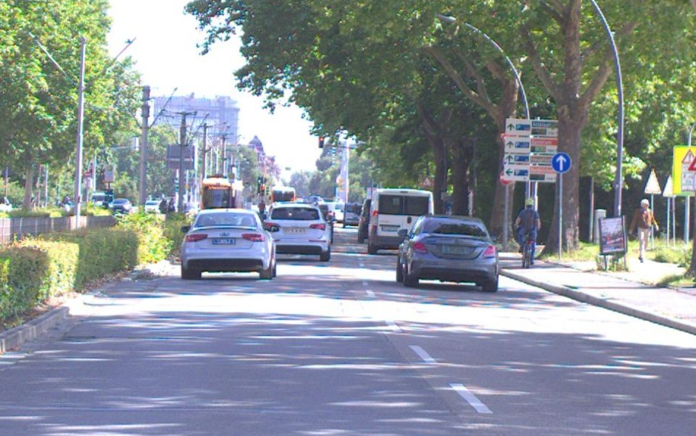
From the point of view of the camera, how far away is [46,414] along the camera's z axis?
61.1ft

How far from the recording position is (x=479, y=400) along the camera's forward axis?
2058cm

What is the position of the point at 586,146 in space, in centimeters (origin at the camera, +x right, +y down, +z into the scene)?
(718, -215, 7670)

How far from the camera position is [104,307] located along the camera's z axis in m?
36.3

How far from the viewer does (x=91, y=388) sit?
21.1 metres

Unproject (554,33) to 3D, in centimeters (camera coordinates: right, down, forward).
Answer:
(643, -572, 7943)

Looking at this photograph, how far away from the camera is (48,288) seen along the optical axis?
3048cm

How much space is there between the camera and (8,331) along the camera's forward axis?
26.7 meters

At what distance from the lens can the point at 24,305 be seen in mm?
27885

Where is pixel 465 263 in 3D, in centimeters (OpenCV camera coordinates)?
(220, 85, 4772)

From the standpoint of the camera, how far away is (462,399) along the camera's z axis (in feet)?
67.7

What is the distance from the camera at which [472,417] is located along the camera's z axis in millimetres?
19003
